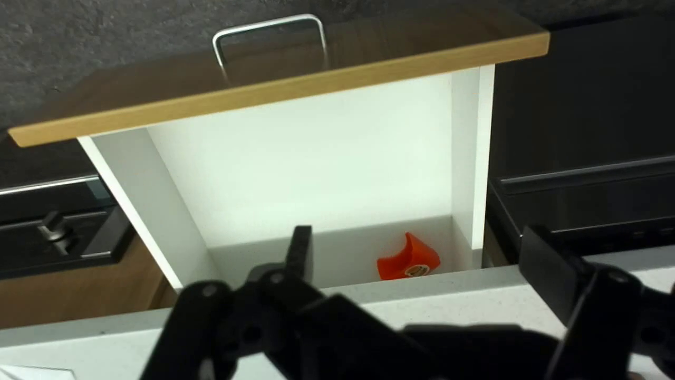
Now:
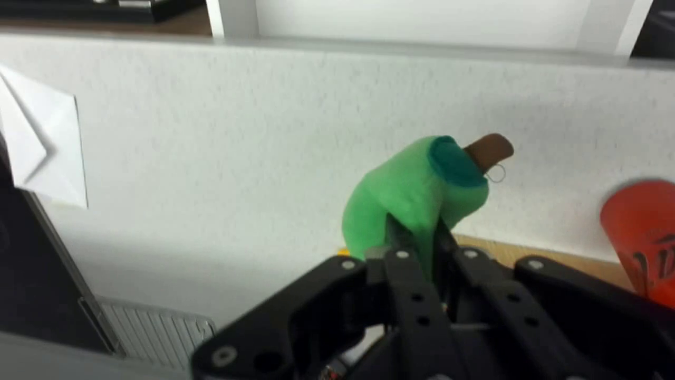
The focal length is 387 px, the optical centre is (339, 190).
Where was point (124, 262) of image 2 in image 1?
out of view
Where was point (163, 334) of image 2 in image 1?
out of view
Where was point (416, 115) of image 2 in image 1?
hidden
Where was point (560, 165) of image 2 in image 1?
hidden
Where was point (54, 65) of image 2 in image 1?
[50, 357]
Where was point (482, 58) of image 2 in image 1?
[379, 297]
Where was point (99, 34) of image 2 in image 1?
[83, 324]
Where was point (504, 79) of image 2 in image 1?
[398, 309]
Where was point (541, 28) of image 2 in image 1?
[423, 207]
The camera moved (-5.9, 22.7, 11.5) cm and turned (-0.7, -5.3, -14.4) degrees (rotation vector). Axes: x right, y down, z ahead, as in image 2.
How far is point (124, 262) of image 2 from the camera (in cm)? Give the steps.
In image 1: out of view, so can't triangulate
Depth by eye ≈ 55.1 cm
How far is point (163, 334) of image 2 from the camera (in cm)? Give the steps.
In image 1: out of view, so can't triangulate
Depth by eye ≈ 64.6 cm
